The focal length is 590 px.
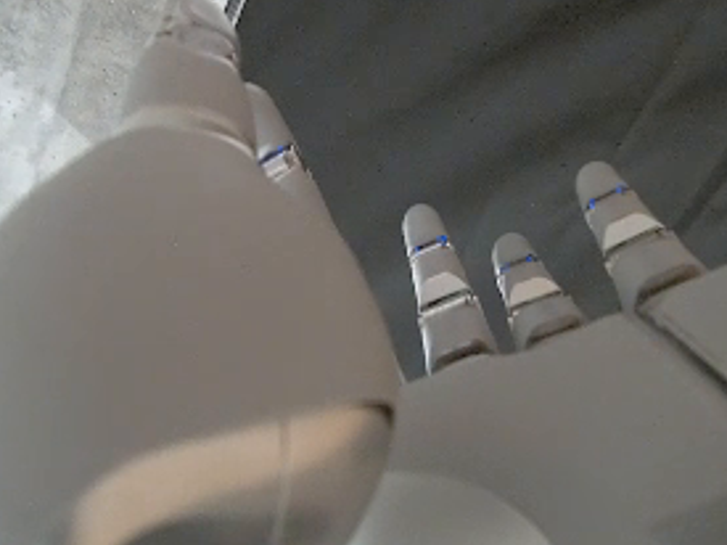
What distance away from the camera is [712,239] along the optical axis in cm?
48.3

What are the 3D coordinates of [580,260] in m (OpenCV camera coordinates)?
(0.214, -0.012, 0.566)

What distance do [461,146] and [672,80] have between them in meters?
0.229

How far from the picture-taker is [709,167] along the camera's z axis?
1.566 ft

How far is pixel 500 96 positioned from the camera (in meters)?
0.610

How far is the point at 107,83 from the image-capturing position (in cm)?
90.2

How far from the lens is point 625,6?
512 mm

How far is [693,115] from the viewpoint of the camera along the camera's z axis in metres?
0.482

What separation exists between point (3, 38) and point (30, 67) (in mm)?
48

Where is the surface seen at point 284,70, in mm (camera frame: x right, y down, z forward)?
(-115, -276, 853)

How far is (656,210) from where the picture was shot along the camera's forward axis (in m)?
0.513

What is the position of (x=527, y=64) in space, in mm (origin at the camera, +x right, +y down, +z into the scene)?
(171, -198, 585)

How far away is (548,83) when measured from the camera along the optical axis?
572mm

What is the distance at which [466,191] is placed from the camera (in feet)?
2.139
